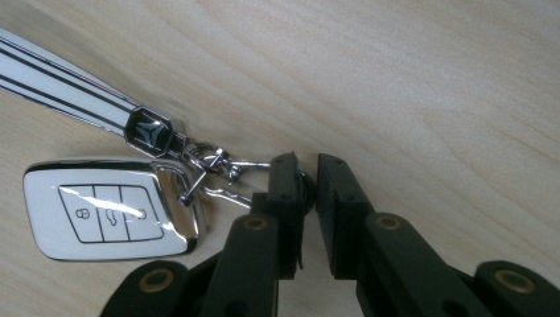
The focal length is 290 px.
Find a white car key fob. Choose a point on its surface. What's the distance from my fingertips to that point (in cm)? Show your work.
Where the fingertips would meet: at (302, 175), depth ≈ 11.2 cm
White car key fob: at (110, 214), depth ≈ 10.2 cm
Ahead = object depth − fingertip depth = 10.2 − 11.2 = -1.0 cm
Right of the fingertips ≈ -6.9 cm
Down from the fingertips ≈ 1.4 cm
Distance = √(ahead² + right² + down²) = √((-1.0)² + (-6.9)² + 1.4²) = 7.1 cm
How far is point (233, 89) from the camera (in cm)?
11.3
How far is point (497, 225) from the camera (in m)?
0.110
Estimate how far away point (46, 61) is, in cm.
10.7
